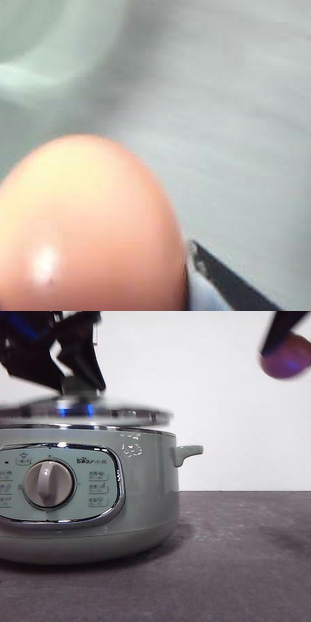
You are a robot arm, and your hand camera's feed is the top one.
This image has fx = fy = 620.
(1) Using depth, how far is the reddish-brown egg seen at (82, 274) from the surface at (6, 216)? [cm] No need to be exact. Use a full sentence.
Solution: A straight line from the reddish-brown egg seen at (82, 274) to the surface at (6, 216) would be 2 cm long.
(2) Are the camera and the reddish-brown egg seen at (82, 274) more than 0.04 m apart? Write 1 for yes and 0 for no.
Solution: 1
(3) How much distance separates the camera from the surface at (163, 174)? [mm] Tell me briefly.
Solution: The surface at (163, 174) sits 354 mm from the camera.
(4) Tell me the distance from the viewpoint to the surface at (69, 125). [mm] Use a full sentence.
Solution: The camera sees the surface at (69, 125) at a depth of 317 mm.
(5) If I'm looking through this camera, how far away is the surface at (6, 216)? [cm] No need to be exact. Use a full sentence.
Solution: From the viewpoint of this photo, the surface at (6, 216) is 11 cm away.
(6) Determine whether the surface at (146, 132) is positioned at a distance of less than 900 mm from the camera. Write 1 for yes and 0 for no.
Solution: 1
